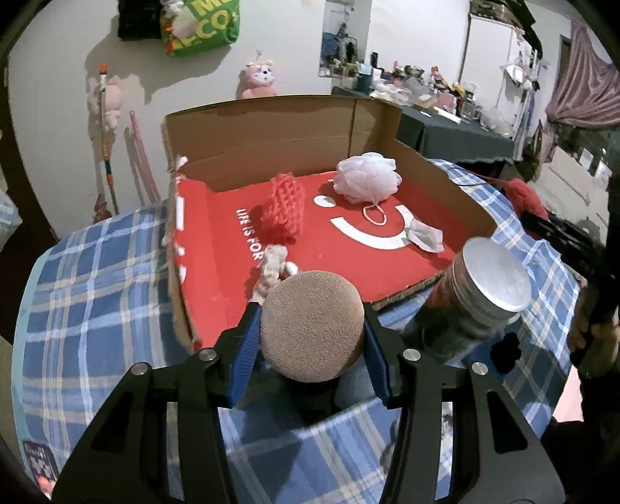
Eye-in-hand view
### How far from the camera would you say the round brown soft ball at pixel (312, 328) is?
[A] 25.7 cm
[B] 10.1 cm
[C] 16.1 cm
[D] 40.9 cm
B

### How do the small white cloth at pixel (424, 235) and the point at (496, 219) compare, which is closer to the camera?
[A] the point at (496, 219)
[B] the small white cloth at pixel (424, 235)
B

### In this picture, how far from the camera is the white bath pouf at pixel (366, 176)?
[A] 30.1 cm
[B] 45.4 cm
A

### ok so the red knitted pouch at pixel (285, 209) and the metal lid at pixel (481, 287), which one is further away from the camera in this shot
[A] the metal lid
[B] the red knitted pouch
B

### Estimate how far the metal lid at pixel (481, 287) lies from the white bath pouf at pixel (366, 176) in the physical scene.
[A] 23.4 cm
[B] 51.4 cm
A

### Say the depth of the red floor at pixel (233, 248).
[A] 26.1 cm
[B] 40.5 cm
A

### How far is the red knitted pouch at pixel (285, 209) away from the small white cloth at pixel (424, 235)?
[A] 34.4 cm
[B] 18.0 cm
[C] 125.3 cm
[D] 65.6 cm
B

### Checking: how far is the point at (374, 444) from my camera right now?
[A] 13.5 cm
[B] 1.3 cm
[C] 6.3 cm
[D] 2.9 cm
A

